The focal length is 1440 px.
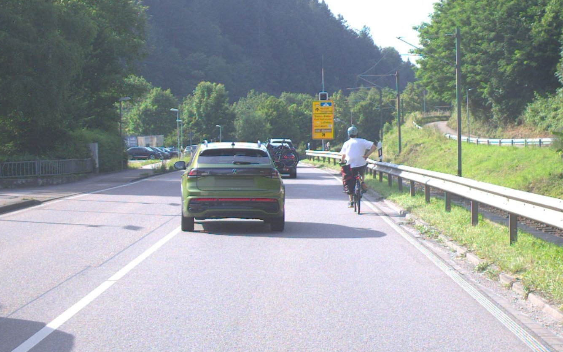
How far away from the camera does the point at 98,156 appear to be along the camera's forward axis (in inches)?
2199

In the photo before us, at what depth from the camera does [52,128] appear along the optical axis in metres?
55.5

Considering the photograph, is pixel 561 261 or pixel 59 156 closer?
pixel 561 261

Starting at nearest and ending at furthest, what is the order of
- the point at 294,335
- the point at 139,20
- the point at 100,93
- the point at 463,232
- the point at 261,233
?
the point at 294,335
the point at 463,232
the point at 261,233
the point at 100,93
the point at 139,20

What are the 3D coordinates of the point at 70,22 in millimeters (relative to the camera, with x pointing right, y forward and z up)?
(-7607, 52288, 5516)

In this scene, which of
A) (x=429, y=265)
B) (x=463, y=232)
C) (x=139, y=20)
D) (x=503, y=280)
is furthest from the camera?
(x=139, y=20)

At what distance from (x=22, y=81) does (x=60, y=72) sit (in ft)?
4.49

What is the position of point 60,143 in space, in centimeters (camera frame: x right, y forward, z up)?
(-851, 5602, 126)

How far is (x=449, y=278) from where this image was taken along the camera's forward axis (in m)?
16.1

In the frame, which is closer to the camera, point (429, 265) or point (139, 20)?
point (429, 265)

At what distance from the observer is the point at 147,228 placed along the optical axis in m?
24.4

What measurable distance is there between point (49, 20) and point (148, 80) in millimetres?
20961

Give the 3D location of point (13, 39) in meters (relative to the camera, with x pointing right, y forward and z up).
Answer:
(-9.24, 50.00, 4.67)

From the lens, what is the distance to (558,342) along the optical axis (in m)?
11.0

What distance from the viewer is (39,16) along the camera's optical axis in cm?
5100

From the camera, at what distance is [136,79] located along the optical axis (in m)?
72.0

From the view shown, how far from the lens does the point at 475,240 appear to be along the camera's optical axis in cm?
1990

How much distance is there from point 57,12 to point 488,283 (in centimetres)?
3848

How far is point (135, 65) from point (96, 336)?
2403 inches

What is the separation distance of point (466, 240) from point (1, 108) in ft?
109

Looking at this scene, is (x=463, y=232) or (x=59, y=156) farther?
(x=59, y=156)

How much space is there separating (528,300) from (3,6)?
41.2m

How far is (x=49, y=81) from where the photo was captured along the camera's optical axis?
50.0m
